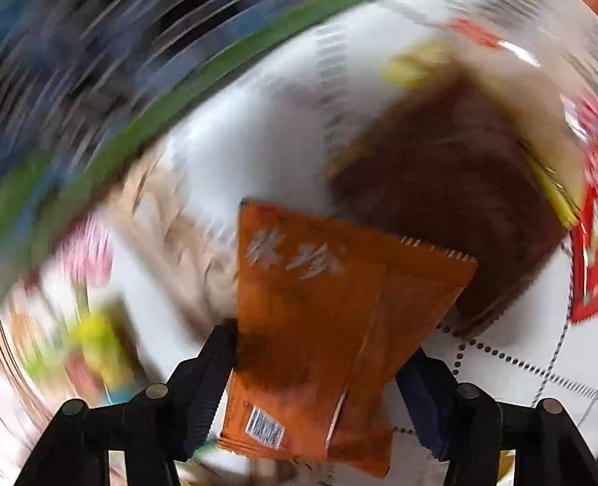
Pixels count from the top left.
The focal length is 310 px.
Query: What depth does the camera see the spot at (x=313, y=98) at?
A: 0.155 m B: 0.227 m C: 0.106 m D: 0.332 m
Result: C
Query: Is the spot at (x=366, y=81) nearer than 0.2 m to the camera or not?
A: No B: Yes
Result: B
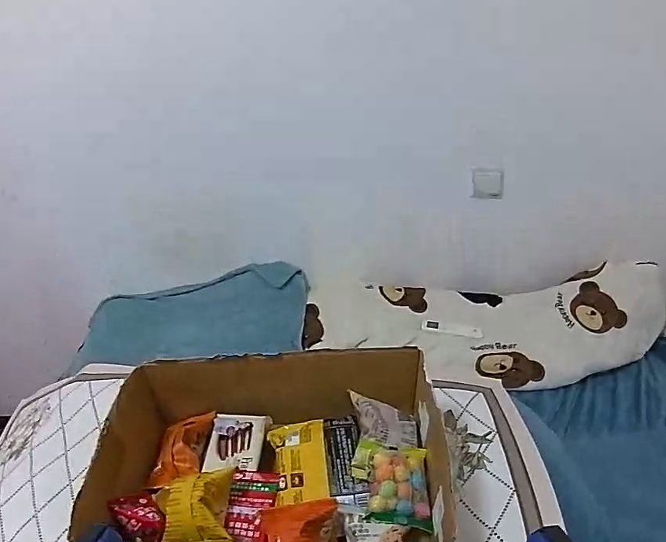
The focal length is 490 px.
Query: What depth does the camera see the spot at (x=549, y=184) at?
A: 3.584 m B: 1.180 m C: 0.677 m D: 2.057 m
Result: B
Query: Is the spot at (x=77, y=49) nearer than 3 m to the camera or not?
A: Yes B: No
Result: A
